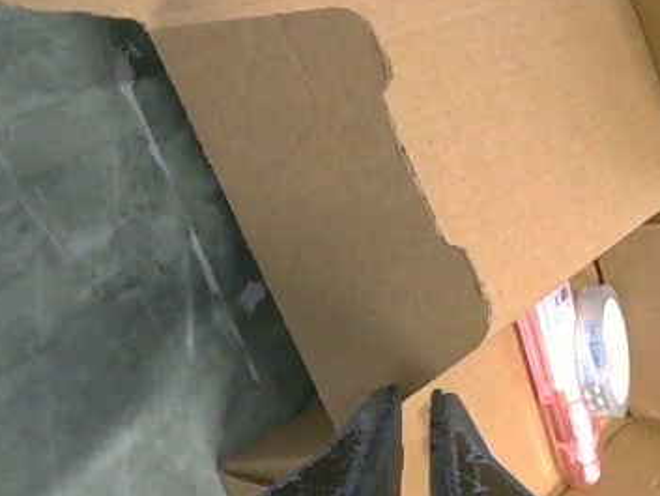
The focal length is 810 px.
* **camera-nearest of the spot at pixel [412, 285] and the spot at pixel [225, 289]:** spot at pixel [412, 285]
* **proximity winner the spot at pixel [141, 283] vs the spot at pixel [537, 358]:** spot at pixel [141, 283]
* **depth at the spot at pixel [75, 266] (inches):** 7
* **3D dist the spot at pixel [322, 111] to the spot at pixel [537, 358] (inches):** 6
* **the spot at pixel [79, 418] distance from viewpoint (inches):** 7
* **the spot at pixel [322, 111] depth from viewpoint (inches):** 6
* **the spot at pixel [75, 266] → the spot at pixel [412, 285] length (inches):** 3
